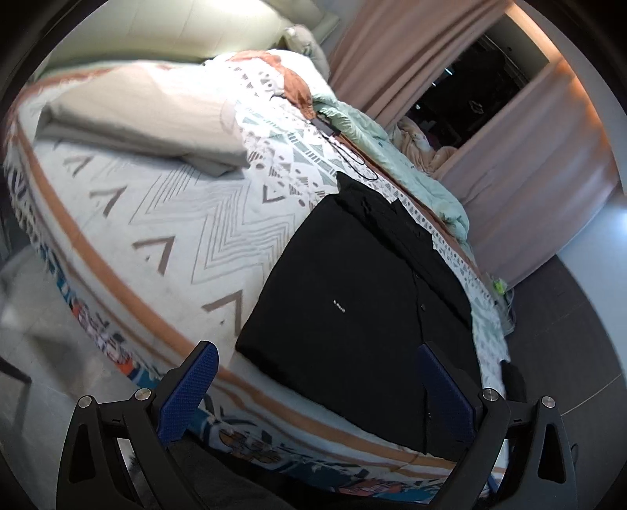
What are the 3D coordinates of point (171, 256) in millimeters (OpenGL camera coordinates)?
(-125, 15, -187)

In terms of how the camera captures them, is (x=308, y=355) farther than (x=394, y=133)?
No

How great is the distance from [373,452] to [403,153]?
1.698 metres

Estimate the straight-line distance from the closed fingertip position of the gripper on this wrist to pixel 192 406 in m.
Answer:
0.074

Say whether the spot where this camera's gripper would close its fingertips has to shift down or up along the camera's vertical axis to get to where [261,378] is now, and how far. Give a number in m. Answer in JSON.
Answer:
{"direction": "down", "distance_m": 0.049}

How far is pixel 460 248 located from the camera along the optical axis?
1.175 m

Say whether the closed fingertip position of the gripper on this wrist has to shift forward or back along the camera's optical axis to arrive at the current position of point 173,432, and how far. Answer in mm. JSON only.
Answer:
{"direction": "back", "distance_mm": 70}

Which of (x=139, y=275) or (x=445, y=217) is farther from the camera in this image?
(x=445, y=217)

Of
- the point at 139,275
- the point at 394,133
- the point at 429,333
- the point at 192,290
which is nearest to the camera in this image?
the point at 139,275

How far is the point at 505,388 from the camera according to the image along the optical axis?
542mm

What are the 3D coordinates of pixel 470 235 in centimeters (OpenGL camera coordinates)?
(123.7, 30.1, -161.7)

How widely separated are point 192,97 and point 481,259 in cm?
213.1

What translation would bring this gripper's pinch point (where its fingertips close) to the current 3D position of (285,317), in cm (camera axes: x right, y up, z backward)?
(-2.4, -0.3, -7.7)

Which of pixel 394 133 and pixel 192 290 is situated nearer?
pixel 192 290

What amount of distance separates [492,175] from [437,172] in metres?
0.466

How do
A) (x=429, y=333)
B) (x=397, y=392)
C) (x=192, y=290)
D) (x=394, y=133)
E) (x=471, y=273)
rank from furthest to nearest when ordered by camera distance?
(x=394, y=133), (x=471, y=273), (x=429, y=333), (x=397, y=392), (x=192, y=290)

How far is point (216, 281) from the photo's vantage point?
0.671 feet

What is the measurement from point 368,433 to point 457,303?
1.577ft

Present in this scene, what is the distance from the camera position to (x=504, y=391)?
53.3cm

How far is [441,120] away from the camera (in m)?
1.586

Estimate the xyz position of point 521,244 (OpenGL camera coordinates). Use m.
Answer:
(1.765, 0.248, -1.494)

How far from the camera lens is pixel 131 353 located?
0.519 feet

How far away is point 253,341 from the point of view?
0.170 metres

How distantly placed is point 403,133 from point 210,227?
5.532 ft

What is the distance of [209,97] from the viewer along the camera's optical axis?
0.371 metres

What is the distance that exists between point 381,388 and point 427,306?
26.7 cm

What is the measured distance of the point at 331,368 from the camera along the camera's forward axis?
20.6cm
